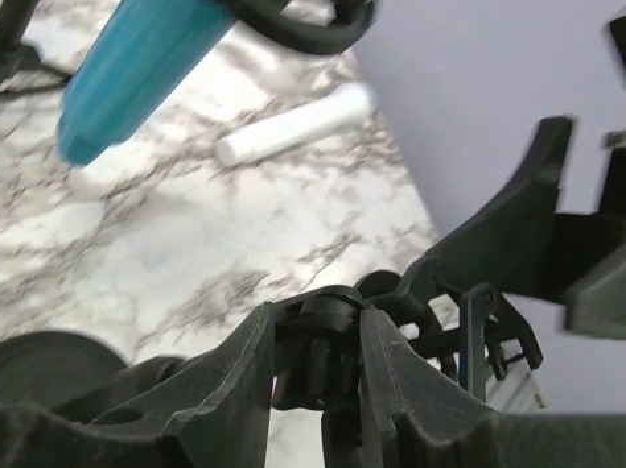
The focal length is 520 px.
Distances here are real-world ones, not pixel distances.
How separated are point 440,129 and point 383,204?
148 millimetres

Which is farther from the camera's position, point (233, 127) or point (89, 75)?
point (233, 127)

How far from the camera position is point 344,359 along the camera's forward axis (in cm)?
14.2

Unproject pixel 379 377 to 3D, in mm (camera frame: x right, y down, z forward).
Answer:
(12, 26, 91)

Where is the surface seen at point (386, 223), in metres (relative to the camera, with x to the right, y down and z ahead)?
(0.087, -0.012, 0.606)

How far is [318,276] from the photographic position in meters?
0.50

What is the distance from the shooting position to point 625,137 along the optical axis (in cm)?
25.0

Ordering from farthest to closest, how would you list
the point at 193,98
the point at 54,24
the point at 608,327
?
the point at 193,98 > the point at 54,24 > the point at 608,327

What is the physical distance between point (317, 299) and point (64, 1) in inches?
15.52

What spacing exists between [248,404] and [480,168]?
62.0 cm

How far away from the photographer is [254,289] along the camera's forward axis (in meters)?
0.44

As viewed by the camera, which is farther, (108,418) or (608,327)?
(608,327)

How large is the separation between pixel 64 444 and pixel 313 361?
0.10m

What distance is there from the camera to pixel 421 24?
2.171ft

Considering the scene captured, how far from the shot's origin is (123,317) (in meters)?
0.36

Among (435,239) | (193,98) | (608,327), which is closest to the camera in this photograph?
(608,327)

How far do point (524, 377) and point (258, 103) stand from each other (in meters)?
0.50

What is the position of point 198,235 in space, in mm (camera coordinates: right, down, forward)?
(-92, 1, 425)

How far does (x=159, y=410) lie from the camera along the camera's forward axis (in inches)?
3.07

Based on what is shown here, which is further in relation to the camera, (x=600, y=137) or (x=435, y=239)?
(x=435, y=239)

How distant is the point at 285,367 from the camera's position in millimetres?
145

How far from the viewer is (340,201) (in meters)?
0.56

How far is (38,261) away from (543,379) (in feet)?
2.05
